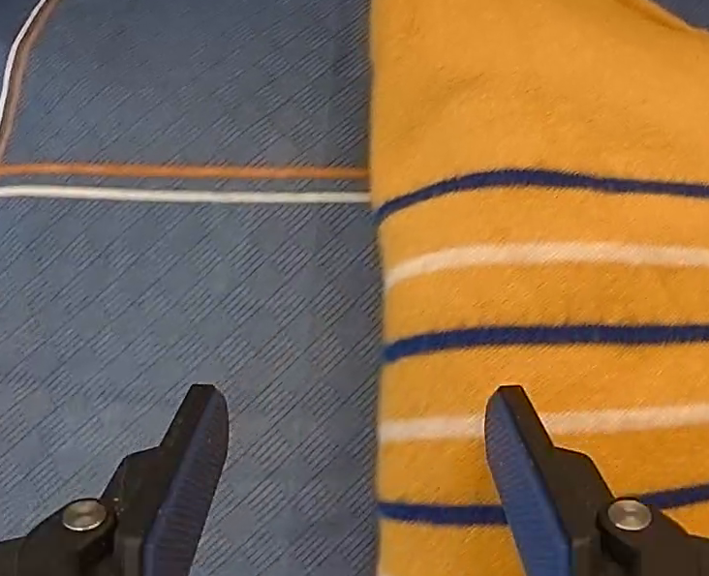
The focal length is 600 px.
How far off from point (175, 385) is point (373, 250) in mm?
83

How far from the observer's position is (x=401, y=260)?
16.6 centimetres

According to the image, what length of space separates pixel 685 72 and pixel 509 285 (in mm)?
114

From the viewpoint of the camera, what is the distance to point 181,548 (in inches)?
3.21

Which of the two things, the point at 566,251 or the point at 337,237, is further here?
the point at 337,237

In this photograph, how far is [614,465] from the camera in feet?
0.439

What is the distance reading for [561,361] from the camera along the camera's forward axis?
0.144m

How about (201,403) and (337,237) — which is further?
(337,237)

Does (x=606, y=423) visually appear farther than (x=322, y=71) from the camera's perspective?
No

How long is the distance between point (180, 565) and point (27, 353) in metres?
0.138

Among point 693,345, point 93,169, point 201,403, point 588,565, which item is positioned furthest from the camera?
point 93,169

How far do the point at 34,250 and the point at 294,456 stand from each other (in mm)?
119

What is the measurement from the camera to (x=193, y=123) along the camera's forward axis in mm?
219

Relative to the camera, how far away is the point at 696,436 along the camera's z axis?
13.7 centimetres

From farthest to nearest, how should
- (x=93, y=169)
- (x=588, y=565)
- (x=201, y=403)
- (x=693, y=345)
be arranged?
(x=93, y=169) > (x=693, y=345) > (x=201, y=403) > (x=588, y=565)

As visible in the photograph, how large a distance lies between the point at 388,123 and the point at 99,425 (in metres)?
0.136

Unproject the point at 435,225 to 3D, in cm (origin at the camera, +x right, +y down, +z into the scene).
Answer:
(2.2, -1.7, 16.3)

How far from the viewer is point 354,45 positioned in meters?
0.236

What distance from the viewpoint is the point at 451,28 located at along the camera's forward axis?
18.4 centimetres

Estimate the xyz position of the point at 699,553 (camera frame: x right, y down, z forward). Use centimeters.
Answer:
(5.0, 4.0, 7.2)

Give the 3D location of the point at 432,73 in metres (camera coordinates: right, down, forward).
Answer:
(0.025, -0.068, 0.181)

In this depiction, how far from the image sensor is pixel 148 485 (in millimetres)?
82

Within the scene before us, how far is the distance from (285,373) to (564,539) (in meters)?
0.133
